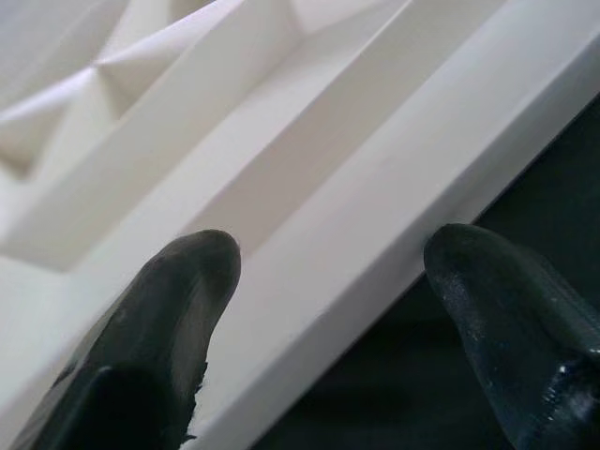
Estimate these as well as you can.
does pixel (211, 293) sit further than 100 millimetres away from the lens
no
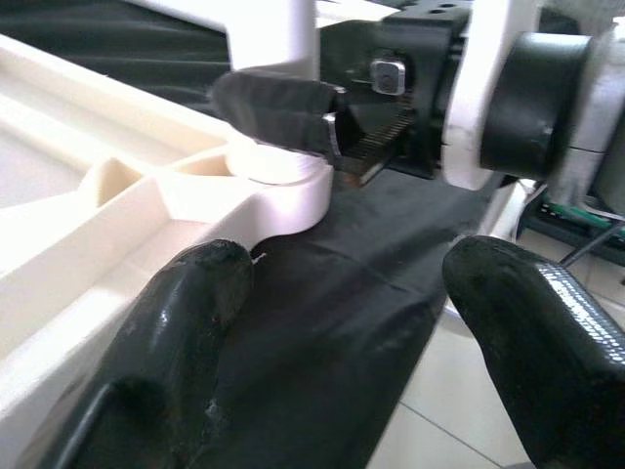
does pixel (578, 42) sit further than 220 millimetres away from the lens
no
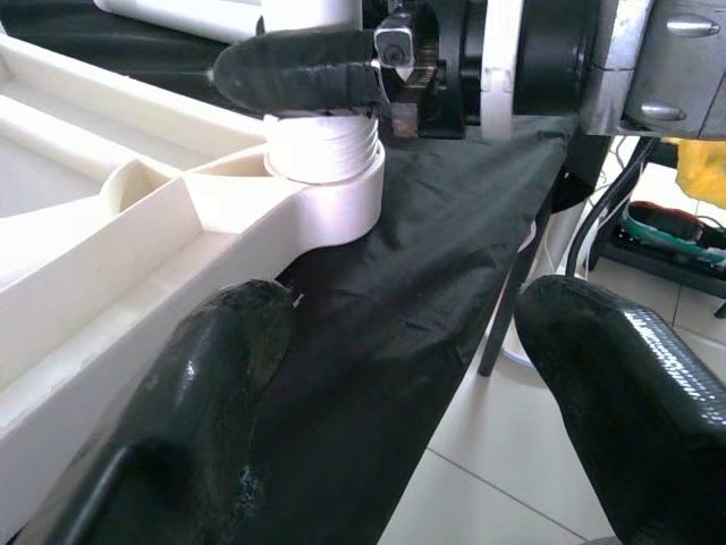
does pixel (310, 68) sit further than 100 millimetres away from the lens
yes
